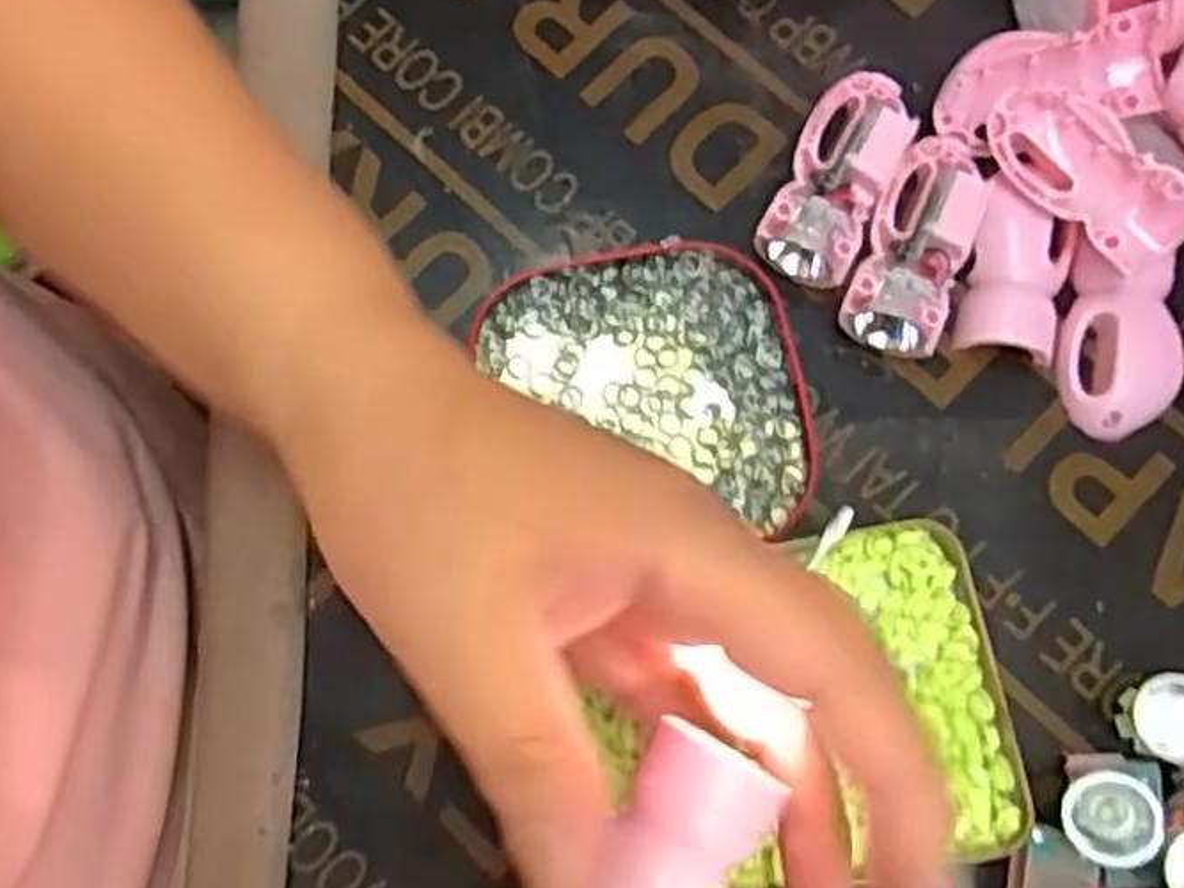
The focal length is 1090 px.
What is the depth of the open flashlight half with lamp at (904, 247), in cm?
34.1
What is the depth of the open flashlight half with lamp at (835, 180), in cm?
34.5
